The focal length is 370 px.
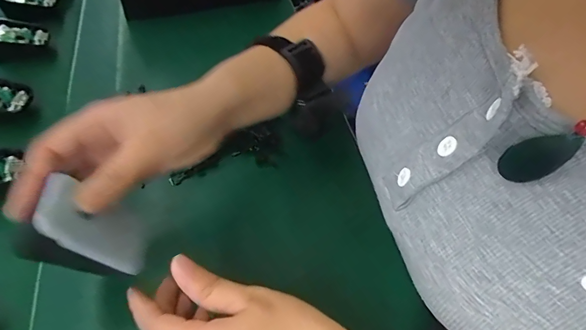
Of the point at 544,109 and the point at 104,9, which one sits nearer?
the point at 544,109

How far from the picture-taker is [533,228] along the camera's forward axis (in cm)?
15.6

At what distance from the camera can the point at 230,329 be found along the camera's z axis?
7.64 inches

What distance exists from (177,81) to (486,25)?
414 millimetres

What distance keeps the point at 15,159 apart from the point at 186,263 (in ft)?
0.754

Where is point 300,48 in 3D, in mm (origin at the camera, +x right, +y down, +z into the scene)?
(7, -103, 332)

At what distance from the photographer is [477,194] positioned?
0.181 meters

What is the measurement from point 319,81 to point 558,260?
0.816 ft

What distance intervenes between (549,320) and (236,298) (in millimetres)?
150

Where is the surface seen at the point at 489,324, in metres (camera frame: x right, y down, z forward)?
(0.093, 0.075, 0.177)

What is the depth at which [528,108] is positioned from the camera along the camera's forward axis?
0.164 m

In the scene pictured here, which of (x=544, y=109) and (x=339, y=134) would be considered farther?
(x=339, y=134)

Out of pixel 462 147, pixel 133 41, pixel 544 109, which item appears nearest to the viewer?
pixel 544 109

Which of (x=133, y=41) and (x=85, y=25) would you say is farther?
(x=85, y=25)

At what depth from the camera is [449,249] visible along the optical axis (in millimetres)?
189

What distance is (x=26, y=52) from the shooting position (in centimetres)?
43.9

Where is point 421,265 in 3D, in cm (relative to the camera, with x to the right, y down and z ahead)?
(7.0, 5.4, 20.2)

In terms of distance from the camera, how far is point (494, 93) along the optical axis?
0.596 ft

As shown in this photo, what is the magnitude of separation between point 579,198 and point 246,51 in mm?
253

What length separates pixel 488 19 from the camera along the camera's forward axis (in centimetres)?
18.5

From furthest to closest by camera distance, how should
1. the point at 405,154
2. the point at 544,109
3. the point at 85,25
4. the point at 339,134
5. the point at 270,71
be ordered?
the point at 85,25 > the point at 339,134 > the point at 270,71 > the point at 405,154 > the point at 544,109

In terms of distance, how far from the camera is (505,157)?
16.6 centimetres

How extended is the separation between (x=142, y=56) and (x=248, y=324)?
372 millimetres
